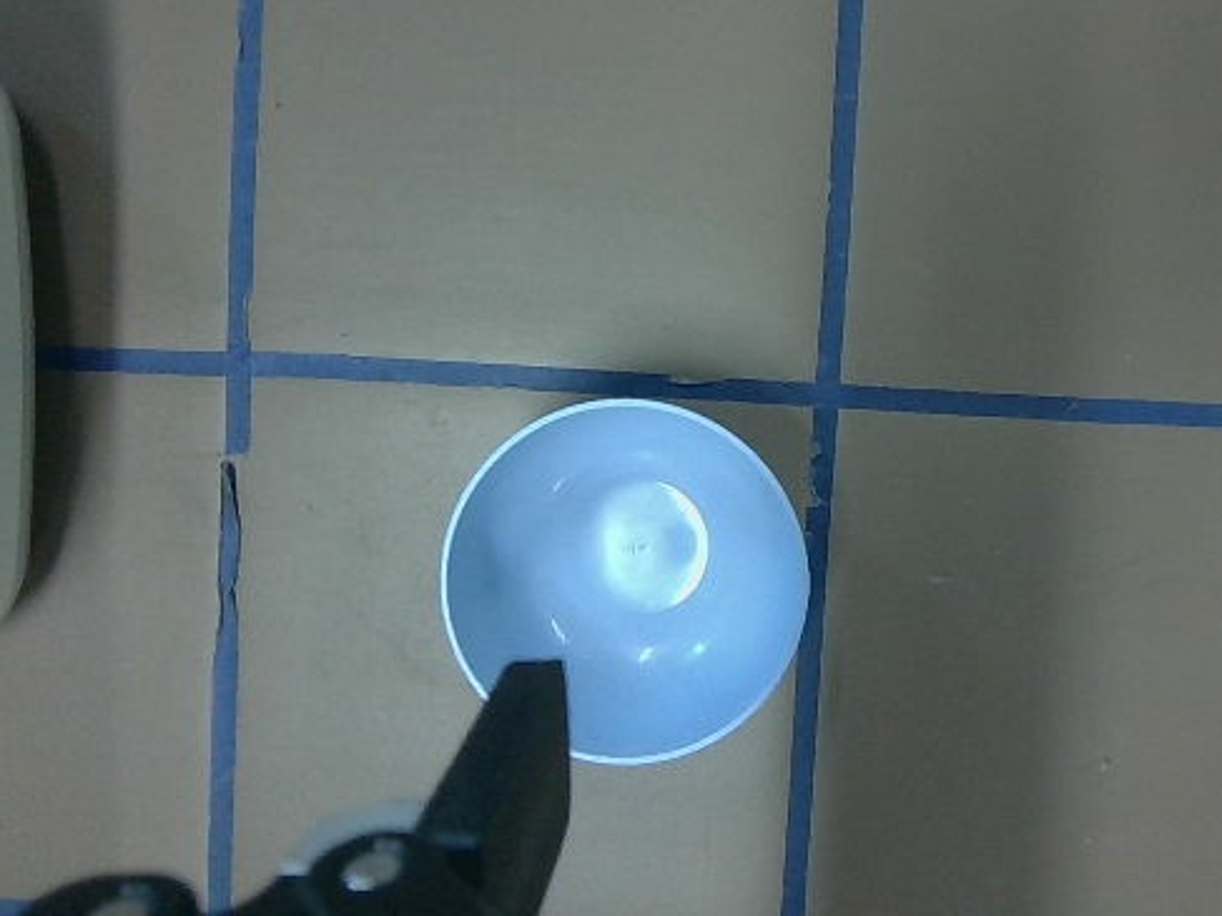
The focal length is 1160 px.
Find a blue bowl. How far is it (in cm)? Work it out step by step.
Position in the image: (623, 540)
Opposite edges: (474, 479), (780, 675)
Size in the image = sqrt((780 - 474)**2 + (675 - 479)**2) = 363 px
Physical size ~ 13.6 cm
Depth = focal length * physical size / size in the image = 1160 * 13.6 / 363 = 43.5 cm
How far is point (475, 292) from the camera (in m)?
0.478
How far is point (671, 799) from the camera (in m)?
0.492
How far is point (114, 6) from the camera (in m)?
0.470
